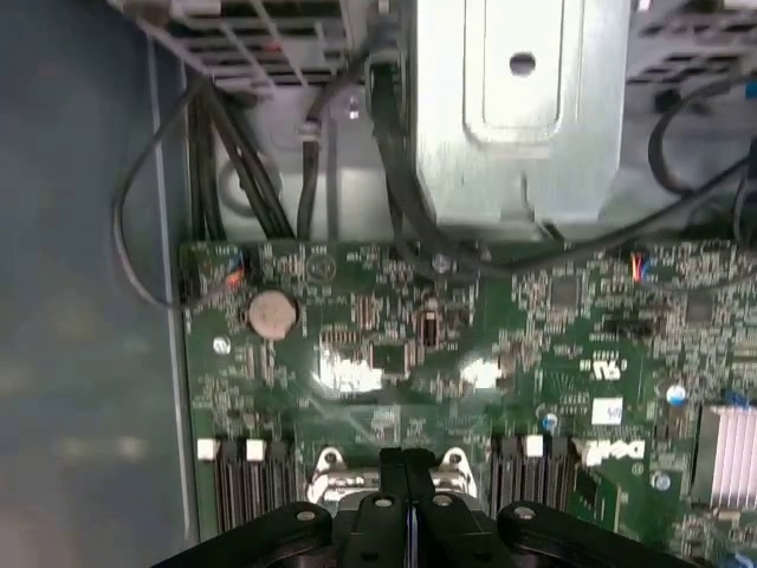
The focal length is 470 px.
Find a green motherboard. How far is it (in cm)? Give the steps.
Position in the image: (587, 387)
Edges: (189, 400), (749, 400)
Size in the image = 749 - 189 = 560 px
Real size ≈ 24.1 cm
Depth = focal length * real size / size in the image = 470 * 24.1 / 560 = 20.2 cm
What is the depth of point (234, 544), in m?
0.093
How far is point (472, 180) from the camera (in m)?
0.111
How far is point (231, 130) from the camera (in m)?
0.194
